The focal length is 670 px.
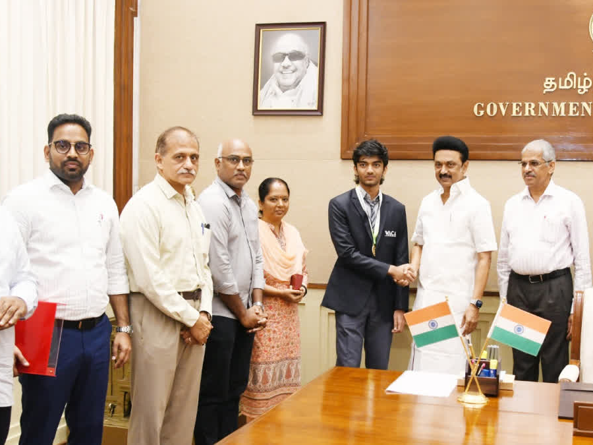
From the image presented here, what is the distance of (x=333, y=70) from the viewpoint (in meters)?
4.40

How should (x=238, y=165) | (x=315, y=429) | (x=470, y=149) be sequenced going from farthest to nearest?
1. (x=470, y=149)
2. (x=238, y=165)
3. (x=315, y=429)

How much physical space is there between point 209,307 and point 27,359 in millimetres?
859

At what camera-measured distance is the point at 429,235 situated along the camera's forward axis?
3.75 meters

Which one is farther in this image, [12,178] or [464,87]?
[464,87]

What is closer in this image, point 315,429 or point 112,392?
point 315,429

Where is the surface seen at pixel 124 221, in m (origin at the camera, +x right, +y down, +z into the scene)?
(-0.73, -0.01, 2.89)

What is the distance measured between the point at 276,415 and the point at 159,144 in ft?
4.76

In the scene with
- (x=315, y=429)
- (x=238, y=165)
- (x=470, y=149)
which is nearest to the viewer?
(x=315, y=429)

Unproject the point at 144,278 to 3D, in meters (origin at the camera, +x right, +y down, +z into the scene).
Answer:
(-0.62, 0.23, 2.79)

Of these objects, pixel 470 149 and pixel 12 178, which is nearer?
pixel 12 178

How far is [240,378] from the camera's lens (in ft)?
11.4

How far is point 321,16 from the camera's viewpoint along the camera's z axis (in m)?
4.40

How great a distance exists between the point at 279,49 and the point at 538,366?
256 centimetres

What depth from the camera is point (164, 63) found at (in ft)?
15.5

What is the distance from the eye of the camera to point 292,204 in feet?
14.7

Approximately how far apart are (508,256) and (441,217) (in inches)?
17.1

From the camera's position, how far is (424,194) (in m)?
4.24

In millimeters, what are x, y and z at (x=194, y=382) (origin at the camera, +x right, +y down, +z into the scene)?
(-460, 725, 3060)

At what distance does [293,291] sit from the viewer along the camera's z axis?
3703 mm

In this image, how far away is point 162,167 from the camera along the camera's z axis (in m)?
3.02

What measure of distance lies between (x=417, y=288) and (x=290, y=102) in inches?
58.1

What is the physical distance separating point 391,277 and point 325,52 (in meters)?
1.59
